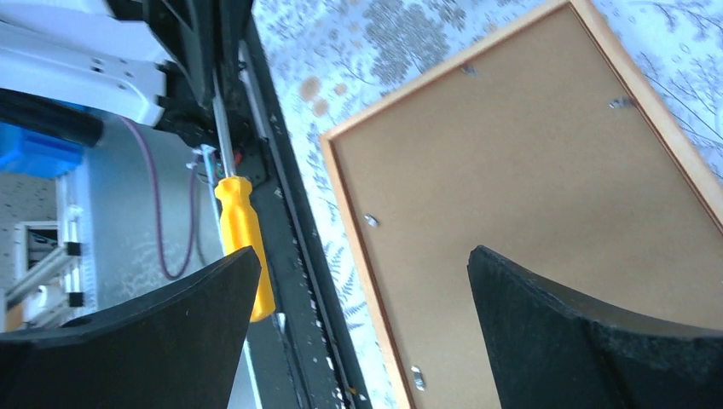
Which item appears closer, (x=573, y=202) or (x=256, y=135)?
(x=573, y=202)

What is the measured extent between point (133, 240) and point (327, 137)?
1.466 feet

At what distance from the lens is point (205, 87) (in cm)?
19.1

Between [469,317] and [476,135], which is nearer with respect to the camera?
[469,317]

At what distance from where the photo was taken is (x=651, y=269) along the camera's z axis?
312 millimetres

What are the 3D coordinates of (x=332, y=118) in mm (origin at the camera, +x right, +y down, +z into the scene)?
(-44, -124, 509)

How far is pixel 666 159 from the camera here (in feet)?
1.054

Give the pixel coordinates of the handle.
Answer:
[244,243]

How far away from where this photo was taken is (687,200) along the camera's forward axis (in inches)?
12.21

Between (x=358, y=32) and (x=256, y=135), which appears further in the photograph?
(x=256, y=135)

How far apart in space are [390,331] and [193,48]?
1.069 ft

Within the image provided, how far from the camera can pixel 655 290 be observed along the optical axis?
12.15 inches

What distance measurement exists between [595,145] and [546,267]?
125 mm

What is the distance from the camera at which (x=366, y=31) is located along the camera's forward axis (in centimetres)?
51.0

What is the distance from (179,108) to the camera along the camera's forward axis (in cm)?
45.1

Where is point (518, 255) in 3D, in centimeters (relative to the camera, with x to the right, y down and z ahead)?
(15.1, 4.6, 36.1)

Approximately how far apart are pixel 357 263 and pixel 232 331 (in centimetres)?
31.6

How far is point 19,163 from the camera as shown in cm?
76.0
